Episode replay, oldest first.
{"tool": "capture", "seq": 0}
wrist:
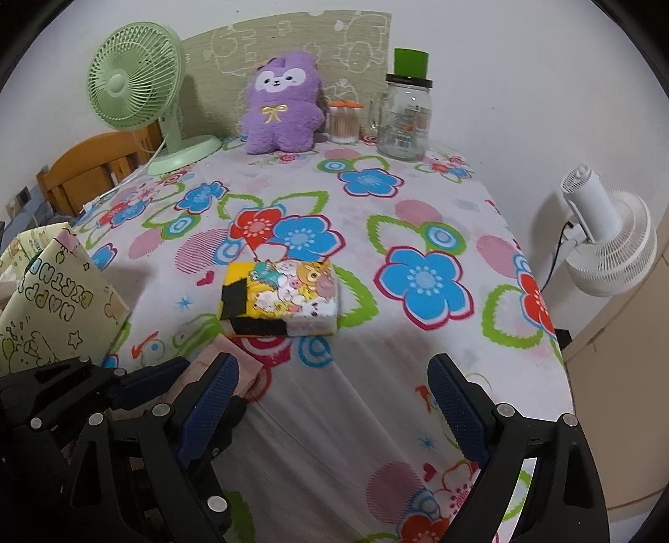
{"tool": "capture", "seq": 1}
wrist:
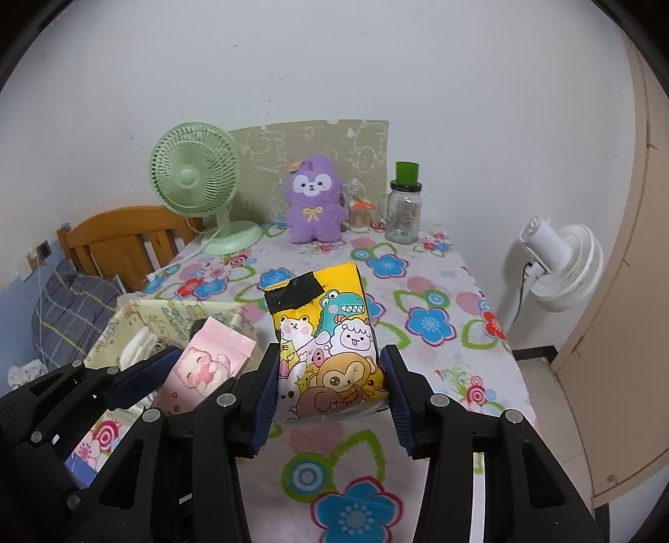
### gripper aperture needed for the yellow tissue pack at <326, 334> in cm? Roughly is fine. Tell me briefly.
4 cm wide.

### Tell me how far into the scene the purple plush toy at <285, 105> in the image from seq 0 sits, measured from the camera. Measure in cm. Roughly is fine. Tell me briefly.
34 cm from the camera.

